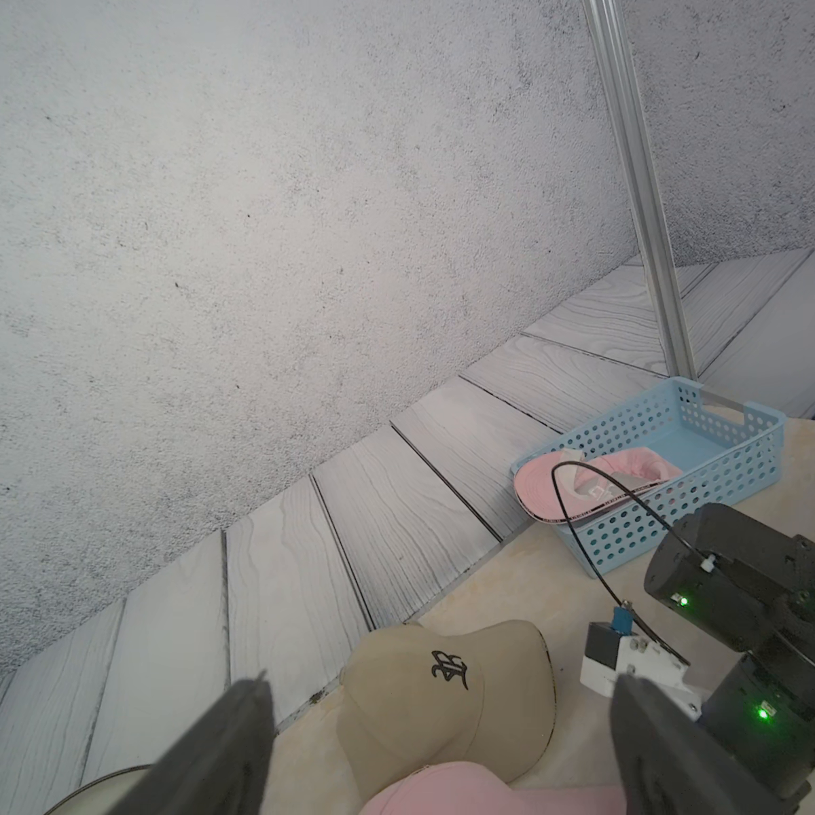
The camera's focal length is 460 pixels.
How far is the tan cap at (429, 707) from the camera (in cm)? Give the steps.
True size ≈ 21.4 cm
Endpoints: (335, 721), (556, 689)
Size in pixels = √((556 - 335)² + (721 - 689)²) = 223 px
Distance = focal length × true size / size in pixels = 460 × 21.4 / 223 = 44.1 cm
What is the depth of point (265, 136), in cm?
63.8
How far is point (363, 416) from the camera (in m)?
0.810
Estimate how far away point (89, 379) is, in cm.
61.6
